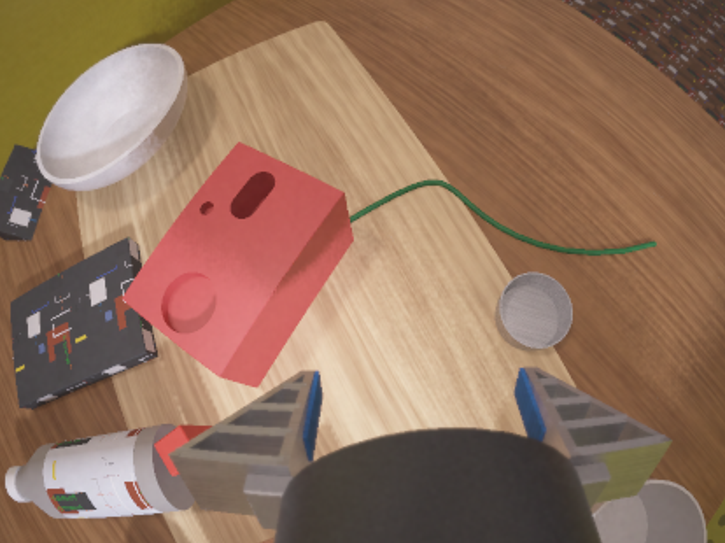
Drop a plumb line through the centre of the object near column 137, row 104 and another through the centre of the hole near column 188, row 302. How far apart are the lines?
Approximately 241 millimetres
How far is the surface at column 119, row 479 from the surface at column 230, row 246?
Approximately 162 millimetres
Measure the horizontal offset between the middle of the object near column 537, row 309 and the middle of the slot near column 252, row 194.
Approximately 194 millimetres
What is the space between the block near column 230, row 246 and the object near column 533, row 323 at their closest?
Approximately 114 millimetres
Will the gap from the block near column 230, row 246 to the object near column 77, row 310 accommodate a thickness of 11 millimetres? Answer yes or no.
Yes
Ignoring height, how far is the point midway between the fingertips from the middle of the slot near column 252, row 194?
Approximately 153 millimetres
